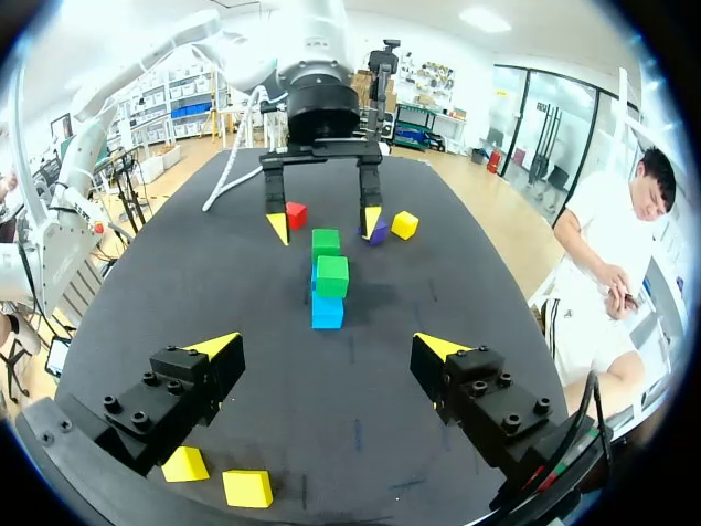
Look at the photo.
Which one is more in the foreground, the spot at pixel (330, 323) or the spot at pixel (267, 392)? Tell me briefly.
Answer: The spot at pixel (267, 392).
Determine the distance from the spot at pixel (350, 431) to the spot at pixel (421, 107). Tell me briefly.
Answer: That's roughly 184.1 inches.
Guess how far the spot at pixel (421, 107) is from the lens. Tell me briefly.
Answer: That's 137.3 inches.
Can you tell how far the spot at pixel (295, 417) is from the camera? Tell me briefly.
Answer: The depth is 6.6 inches.
